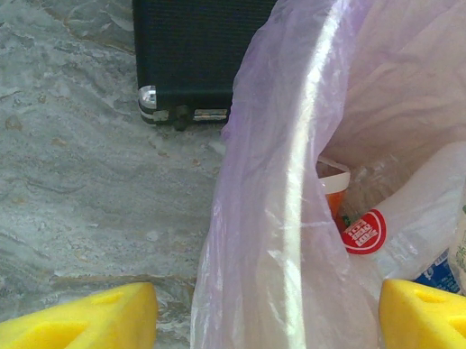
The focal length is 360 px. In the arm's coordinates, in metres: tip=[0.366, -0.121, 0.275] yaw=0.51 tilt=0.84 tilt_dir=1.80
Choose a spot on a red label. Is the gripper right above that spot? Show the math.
Red label: pixel (363, 237)
Going straight down, the gripper lands at: (186, 299)
Offset right in the image ≈ 0.096 m
Offset up in the image ≈ 0.037 m
Image right, in the arm's axes = (cos(yaw), sin(yaw)) = (cos(0.51), sin(0.51)) = (0.873, 0.488)
Image up, in the arm's axes = (-sin(yaw), cos(yaw)) = (-0.488, 0.873)
Move = offset right · image right + offset up · image up = 0.096 · (0.873, 0.488) + 0.037 · (-0.488, 0.873) = (0.066, 0.079) m
New position = tip + move = (0.366, -0.121) + (0.066, 0.079) = (0.432, -0.042) m
Length of the move = √(0.066² + 0.079²) = 0.103 m
Lined up (within 0.02 m)? 0.103 ≥ 0.02, so no
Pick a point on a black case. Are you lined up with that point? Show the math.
Black case: pixel (201, 3)
Going straight down, the gripper lands at: (186, 299)
Offset right in the image ≈ -0.010 m (measured parallel to the ground, though from here the point appears right of the landing spot)
Offset up in the image ≈ 0.276 m
Image right, in the arm's axes = (cos(yaw), sin(yaw)) = (cos(0.51), sin(0.51)) = (0.873, 0.488)
Image up, in the arm's axes = (-sin(yaw), cos(yaw)) = (-0.488, 0.873)
Move = offset right · image right + offset up · image up = -0.010 · (0.873, 0.488) + 0.276 · (-0.488, 0.873) = (-0.143, 0.236) m
New position = tip + move = (0.366, -0.121) + (-0.143, 0.236) = (0.223, 0.115) m
Length of the move = √((-0.143)² + 0.236²) = 0.276 m
Lined up (within 0.02 m)? 0.276 ≥ 0.02, so no
